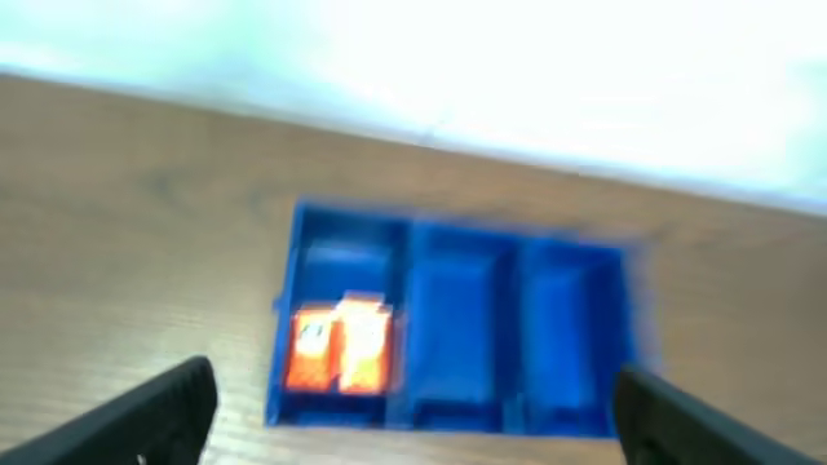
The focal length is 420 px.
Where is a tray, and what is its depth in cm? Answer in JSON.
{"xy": [575, 324], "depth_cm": 42.4}
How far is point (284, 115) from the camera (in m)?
0.439
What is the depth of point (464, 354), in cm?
39.6
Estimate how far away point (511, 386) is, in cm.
35.1
